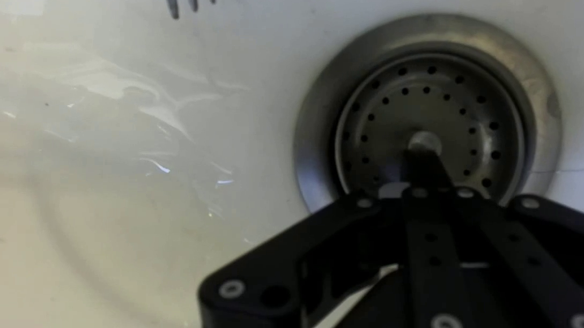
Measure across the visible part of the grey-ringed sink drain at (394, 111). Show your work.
Actual span: about 10.4 cm
Edges: (299, 116), (557, 105)
Span in the image = sqrt((557 - 299)^2 + (116 - 105)^2) = 258 px
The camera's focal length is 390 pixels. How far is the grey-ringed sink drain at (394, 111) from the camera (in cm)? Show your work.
Depth = focal length * actual span / span in the image = 390 * 10.4 / 258 = 15.7 cm
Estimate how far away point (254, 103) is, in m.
0.15
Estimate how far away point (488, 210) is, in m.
0.12
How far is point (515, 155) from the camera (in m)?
0.17
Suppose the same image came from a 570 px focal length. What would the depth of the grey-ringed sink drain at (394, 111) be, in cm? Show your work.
Depth = focal length * actual span / span in the image = 570 * 10.4 / 258 = 23.0 cm
